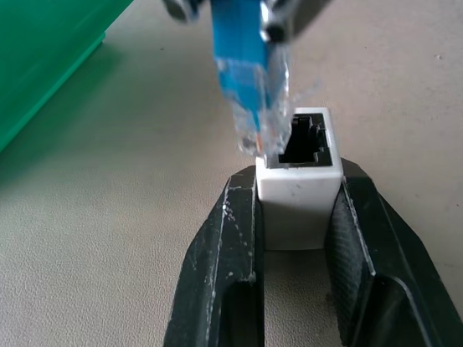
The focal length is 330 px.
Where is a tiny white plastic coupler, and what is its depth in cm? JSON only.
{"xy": [294, 177], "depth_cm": 7.0}
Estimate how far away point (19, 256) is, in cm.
9.2
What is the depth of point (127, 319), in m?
0.080
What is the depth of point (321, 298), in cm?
7.9
